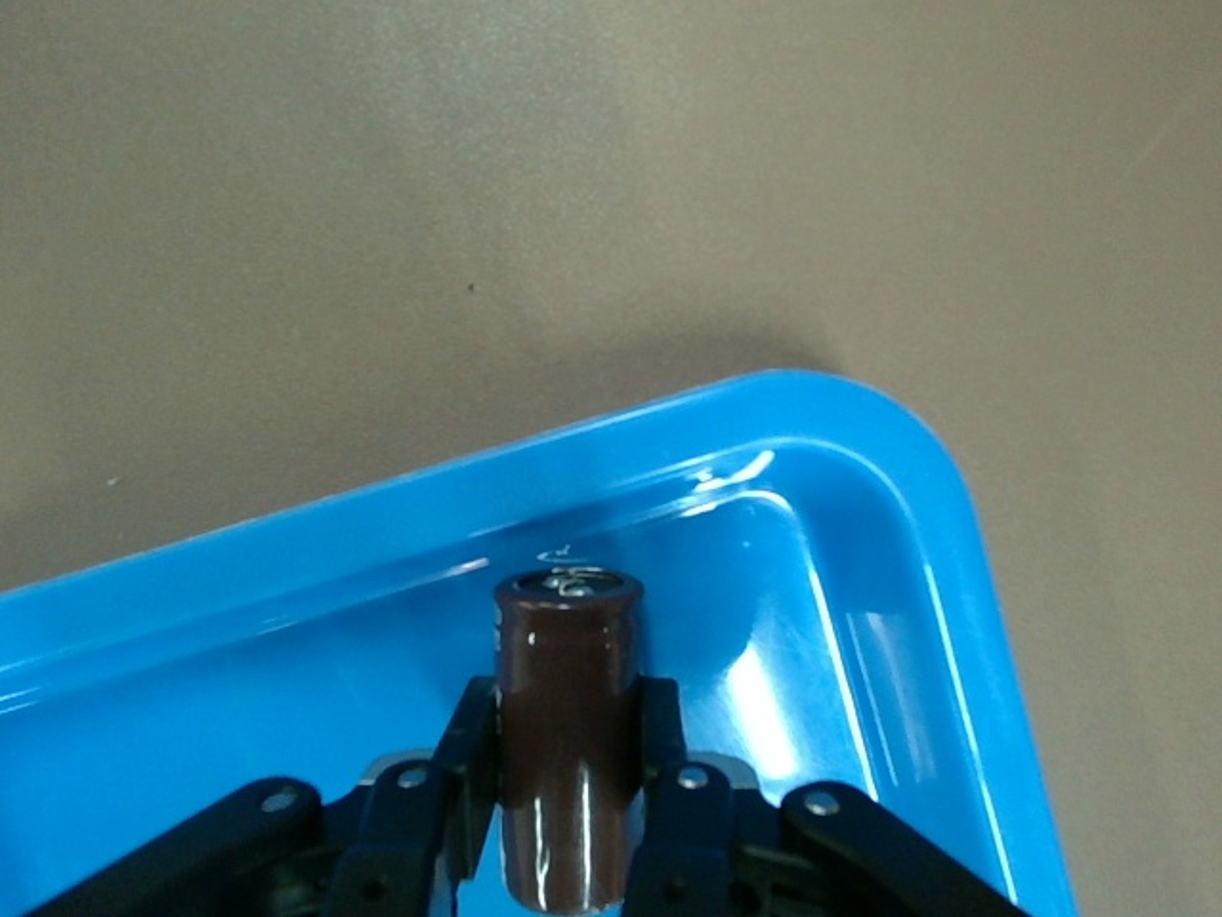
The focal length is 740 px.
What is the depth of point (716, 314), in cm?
16.4
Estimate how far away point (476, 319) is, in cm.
16.3
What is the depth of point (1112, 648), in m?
0.173
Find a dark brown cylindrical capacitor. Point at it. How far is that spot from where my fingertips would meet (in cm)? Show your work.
Where the fingertips would meet: pixel (570, 746), depth ≈ 16.4 cm
Dark brown cylindrical capacitor: pixel (566, 736), depth ≈ 13.1 cm
Forward = object depth - fingertip depth = 13.1 - 16.4 = -3.3 cm
Right of the fingertips ≈ 0.1 cm
Down from the fingertips ≈ -1.5 cm
Total distance = √(forward² + right² + down²) = √((-3.3)² + 0.1² + (-1.5)²) = 3.6 cm
